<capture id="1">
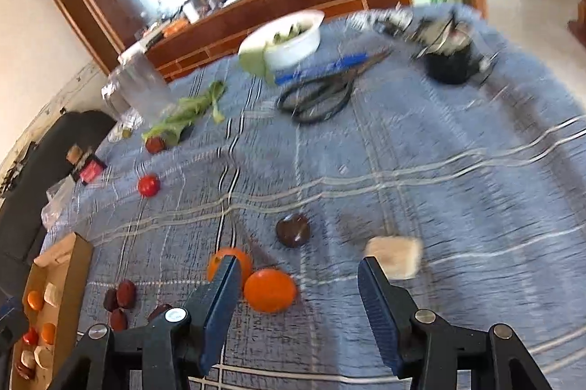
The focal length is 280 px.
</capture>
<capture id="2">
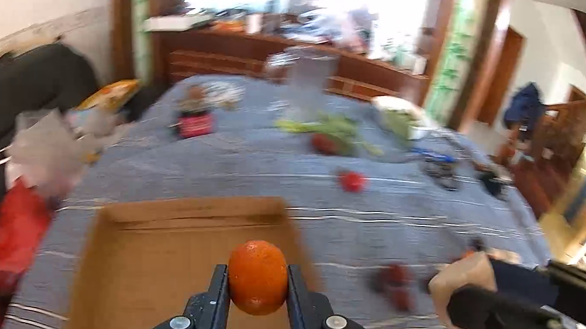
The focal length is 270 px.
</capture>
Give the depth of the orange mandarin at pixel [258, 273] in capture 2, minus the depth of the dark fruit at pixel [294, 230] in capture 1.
-9.7 centimetres
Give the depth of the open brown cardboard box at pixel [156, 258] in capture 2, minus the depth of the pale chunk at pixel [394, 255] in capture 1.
9.7 centimetres
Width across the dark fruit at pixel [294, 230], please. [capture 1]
about 2.8 centimetres
